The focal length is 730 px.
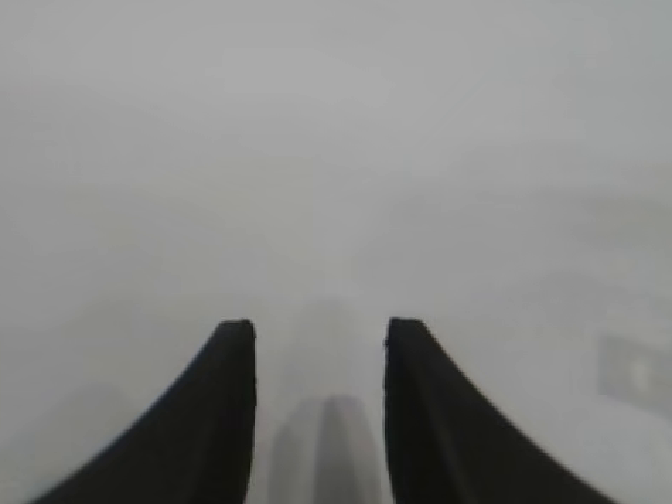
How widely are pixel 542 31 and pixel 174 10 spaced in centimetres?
12.7

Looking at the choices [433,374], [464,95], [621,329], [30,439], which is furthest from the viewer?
[464,95]

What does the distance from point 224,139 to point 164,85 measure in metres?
0.028

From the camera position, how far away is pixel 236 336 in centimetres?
11.1

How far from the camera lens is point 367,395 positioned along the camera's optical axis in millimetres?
165

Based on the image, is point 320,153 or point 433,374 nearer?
point 433,374

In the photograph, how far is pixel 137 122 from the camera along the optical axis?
0.205 meters

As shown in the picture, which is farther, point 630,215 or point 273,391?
point 630,215

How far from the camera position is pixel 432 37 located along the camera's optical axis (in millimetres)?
245

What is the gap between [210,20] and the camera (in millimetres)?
236

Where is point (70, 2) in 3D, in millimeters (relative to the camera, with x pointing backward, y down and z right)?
(-232, -81, -86)

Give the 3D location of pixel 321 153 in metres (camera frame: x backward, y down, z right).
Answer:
(-0.207, -0.028, -0.004)

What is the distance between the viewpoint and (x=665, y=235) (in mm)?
206

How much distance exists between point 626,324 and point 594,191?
44mm

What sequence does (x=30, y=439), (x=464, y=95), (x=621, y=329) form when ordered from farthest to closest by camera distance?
1. (x=464, y=95)
2. (x=621, y=329)
3. (x=30, y=439)

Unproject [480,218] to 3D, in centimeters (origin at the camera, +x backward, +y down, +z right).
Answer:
(-20.0, -0.9, 3.9)

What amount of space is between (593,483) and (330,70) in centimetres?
13.9

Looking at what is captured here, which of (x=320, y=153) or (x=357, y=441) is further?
(x=320, y=153)

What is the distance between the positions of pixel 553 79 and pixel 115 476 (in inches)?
8.08

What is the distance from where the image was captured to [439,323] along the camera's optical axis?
0.586 feet

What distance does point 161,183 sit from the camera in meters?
0.193

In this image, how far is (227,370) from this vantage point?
101 mm

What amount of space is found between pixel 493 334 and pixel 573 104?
95 millimetres
